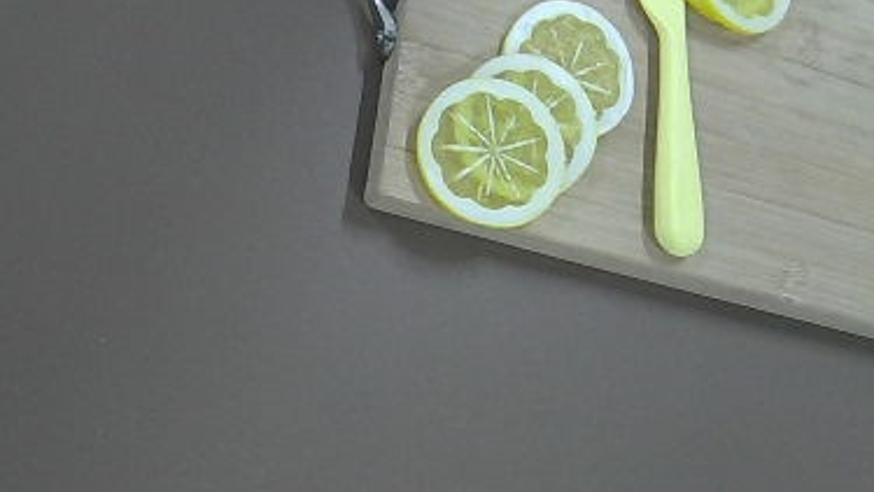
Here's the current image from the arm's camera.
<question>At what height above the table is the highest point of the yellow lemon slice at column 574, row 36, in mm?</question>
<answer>22</answer>
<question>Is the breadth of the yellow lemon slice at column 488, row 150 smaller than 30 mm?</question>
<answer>nope</answer>
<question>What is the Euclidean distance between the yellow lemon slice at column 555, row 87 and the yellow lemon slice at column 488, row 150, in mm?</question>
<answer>41</answer>
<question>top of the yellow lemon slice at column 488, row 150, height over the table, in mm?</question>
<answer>28</answer>
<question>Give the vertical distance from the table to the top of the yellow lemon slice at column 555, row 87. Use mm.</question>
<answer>26</answer>
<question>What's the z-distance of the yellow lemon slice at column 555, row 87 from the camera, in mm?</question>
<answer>423</answer>
